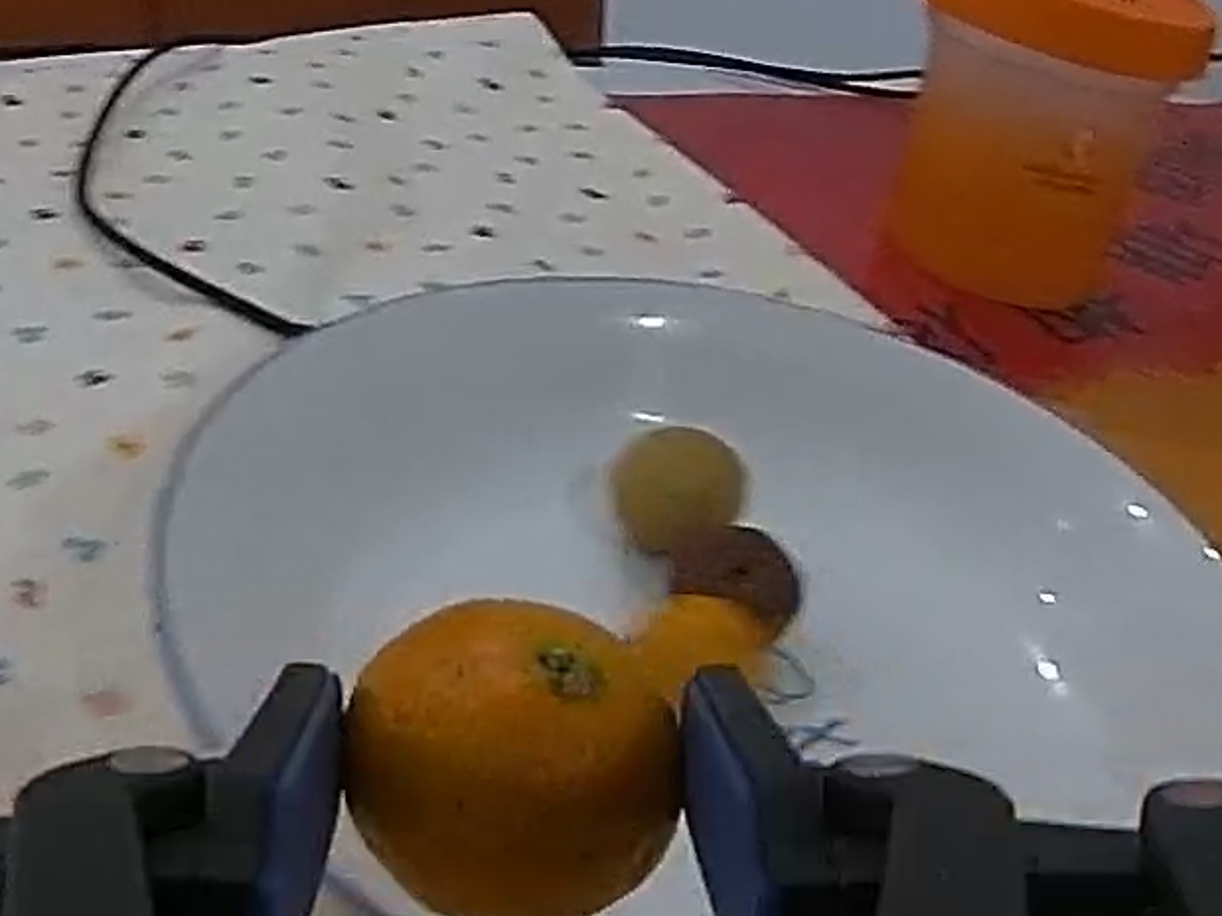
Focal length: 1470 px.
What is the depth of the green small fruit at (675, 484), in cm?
29.4
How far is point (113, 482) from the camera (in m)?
0.302
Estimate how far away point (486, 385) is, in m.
0.313
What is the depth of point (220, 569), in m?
0.238
